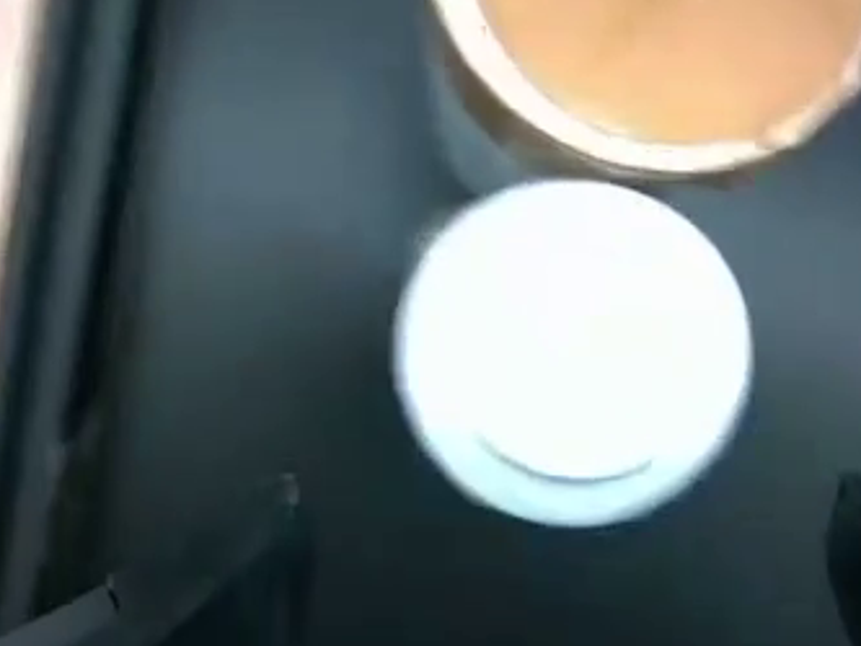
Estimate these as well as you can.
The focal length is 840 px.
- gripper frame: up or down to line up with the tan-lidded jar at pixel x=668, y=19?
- up
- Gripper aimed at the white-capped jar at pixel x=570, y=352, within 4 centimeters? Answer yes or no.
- yes
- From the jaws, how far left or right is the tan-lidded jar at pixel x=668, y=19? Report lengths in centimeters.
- right by 1.1 centimeters
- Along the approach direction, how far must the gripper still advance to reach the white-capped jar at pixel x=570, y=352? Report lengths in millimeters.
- 6 millimeters
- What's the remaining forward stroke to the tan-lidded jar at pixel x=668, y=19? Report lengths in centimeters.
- 1.5 centimeters
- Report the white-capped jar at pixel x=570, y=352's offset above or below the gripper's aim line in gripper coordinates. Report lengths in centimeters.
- up by 2.1 centimeters
